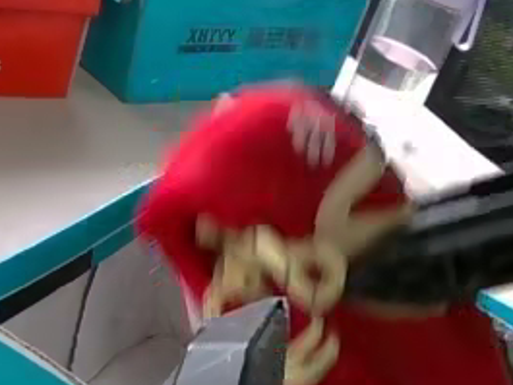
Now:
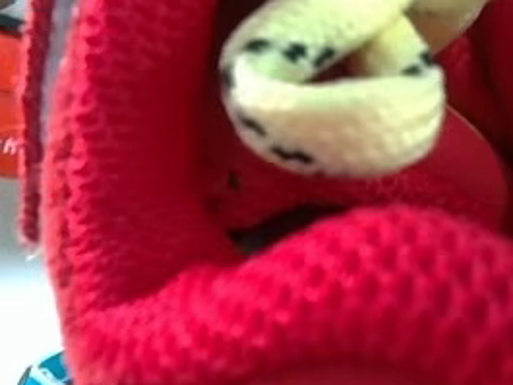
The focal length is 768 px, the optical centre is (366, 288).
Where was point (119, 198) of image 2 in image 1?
moved
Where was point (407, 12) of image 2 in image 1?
moved
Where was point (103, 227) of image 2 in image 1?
moved
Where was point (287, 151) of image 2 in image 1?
moved
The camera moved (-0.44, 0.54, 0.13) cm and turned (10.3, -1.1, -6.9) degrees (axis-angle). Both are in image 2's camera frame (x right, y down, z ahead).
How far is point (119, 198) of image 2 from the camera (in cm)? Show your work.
Same point in image 1: it moved, so can't triangulate
Depth ≈ 5.2 cm
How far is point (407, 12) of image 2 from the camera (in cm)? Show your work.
Same point in image 1: it moved, so can't triangulate
Depth ≈ 5.8 cm
